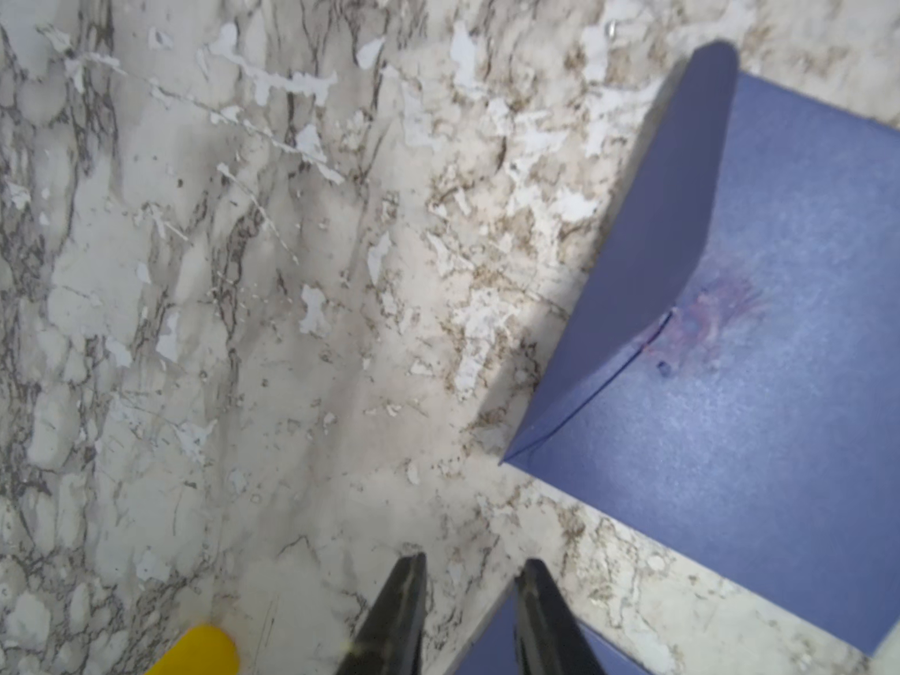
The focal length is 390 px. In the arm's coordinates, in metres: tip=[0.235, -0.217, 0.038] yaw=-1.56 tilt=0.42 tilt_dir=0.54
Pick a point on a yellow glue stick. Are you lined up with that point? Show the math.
Yellow glue stick: pixel (196, 667)
Going straight down, the gripper lands at: (485, 514)
Error right in the image ≈ -0.106 m
Error up in the image ≈ -0.063 m
Image right, in the arm's axes = (cos(yaw), sin(yaw)) = (cos(-1.56), sin(-1.56)) = (0.011, -1.000)
Image up, in the arm's axes = (-sin(yaw), cos(yaw)) = (1.000, 0.011)
Move = error right × image right + error up × image up = -0.106 × (0.011, -1.000) + (-0.063) × (1.000, 0.011) = (-0.064, 0.105) m
Goal = tip + move = (0.235, -0.217) + (-0.064, 0.105) = (0.171, -0.112) m
Length of the move = √((-0.064)² + 0.105²) = 0.123 m
Lined up (within 0.02 m)? 0.123 ≥ 0.02, so no
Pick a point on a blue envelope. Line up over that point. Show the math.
Blue envelope: pixel (773, 402)
Going straight down, the gripper lands at: (485, 514)
Error right in the image ≈ 0.075 m
Error up in the image ≈ 0.038 m
Image right, in the arm's axes = (cos(yaw), sin(yaw)) = (cos(-1.56), sin(-1.56)) = (0.011, -1.000)
Image up, in the arm's axes = (-sin(yaw), cos(yaw)) = (1.000, 0.011)
Move = error right × image right + error up × image up = 0.075 × (0.011, -1.000) + 0.038 × (1.000, 0.011) = (0.039, -0.075) m
Goal = tip + move = (0.235, -0.217) + (0.039, -0.075) = (0.274, -0.292) m
Length of the move = √(0.039² + (-0.075)²) = 0.085 m
Already lined up (within 0.02 m)? 0.085 ≥ 0.02, so no
